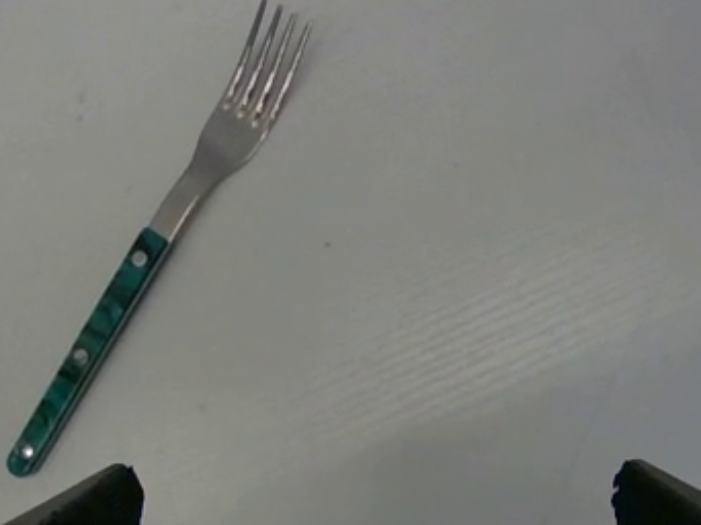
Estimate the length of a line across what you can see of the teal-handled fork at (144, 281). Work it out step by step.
Real size ≈ 20.2 cm
Opposite edges: (51, 450), (294, 15)
Size in the image = √((294 - 51)² + (450 - 15)²) = 498 px
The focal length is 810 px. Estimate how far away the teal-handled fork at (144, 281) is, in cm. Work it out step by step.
Depth = focal length · real size / size in the image = 810 · 20.2 / 498 = 32.9 cm
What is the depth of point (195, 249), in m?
0.328
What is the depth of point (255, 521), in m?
0.321
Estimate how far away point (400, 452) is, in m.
0.314
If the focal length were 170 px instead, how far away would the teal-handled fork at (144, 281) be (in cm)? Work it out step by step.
Depth = focal length · real size / size in the image = 170 · 20.2 / 498 = 6.9 cm
